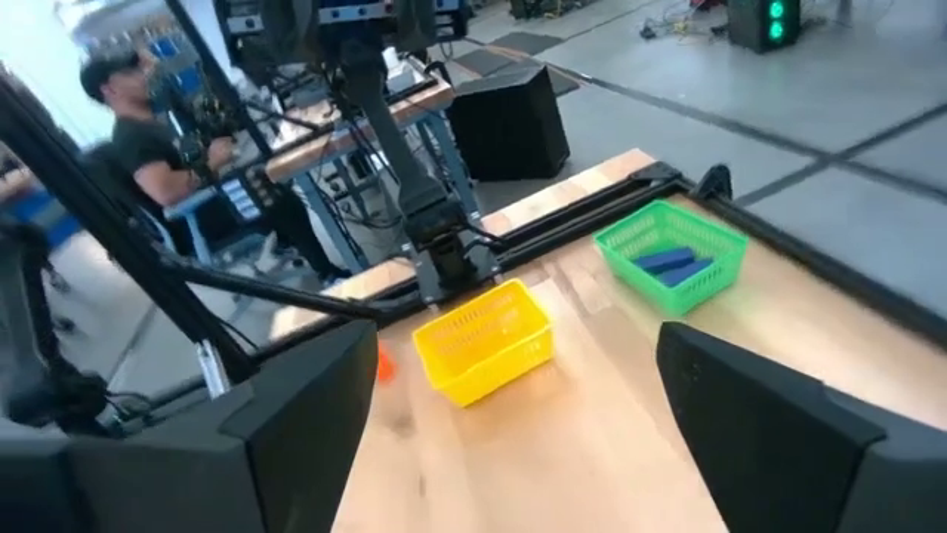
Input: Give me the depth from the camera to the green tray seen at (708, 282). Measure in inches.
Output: approx. 21.0 in
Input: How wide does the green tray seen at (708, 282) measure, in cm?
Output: approx. 12.7 cm
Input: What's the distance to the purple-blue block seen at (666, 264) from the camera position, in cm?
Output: approx. 59.2 cm
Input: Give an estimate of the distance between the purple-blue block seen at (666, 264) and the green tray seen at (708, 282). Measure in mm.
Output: approx. 66 mm
